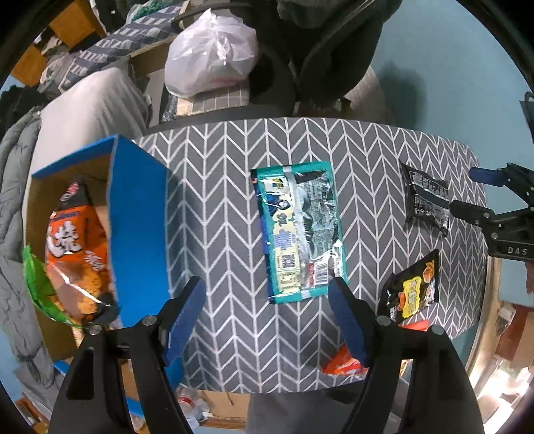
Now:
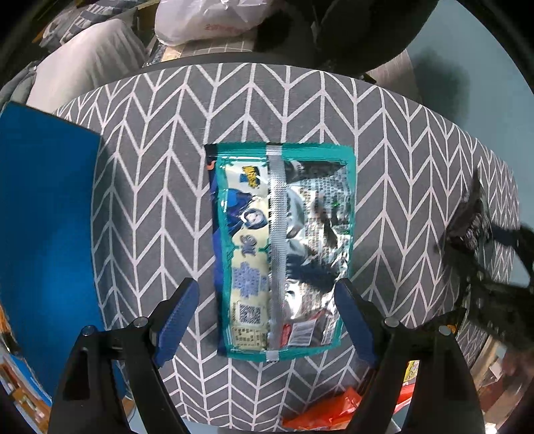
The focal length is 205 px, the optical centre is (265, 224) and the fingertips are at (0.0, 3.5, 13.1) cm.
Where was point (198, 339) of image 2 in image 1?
[253, 295]
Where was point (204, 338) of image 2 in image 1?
[258, 293]
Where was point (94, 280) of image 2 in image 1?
[167, 269]
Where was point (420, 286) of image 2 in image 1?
[395, 238]
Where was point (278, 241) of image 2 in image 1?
[297, 214]
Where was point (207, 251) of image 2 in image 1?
[256, 231]
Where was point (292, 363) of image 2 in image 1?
[320, 303]
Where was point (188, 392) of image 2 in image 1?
[243, 354]
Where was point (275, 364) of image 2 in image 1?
[309, 305]
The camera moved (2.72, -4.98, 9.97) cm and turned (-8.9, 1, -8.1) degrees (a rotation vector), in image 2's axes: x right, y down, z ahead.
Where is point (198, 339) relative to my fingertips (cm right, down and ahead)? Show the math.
In image 1: (253, 295)
Lens distortion: too large to triangulate
Depth ≈ 14.3 cm
Right of the camera ≈ -5.5 cm
Down from the camera ≈ 9.5 cm
From the fingertips = (right, down, depth) - fingertips = (-5.5, 9.5, 14.3) - (0.0, 3.5, 13.1) = (-5.5, 6.0, 1.2) cm
Would the fingertips close on that exact spot? no
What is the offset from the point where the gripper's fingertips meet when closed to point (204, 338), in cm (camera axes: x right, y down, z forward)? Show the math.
In image 1: (258, 293)
Lens distortion: too large to triangulate
Depth ≈ 14.3 cm
Right of the camera ≈ -5.0 cm
Down from the camera ≈ 9.2 cm
From the fingertips = (right, down, depth) - fingertips = (-5.0, 9.2, 14.3) - (0.0, 3.5, 13.1) = (-5.0, 5.7, 1.2) cm
Would the fingertips close on that exact spot? no
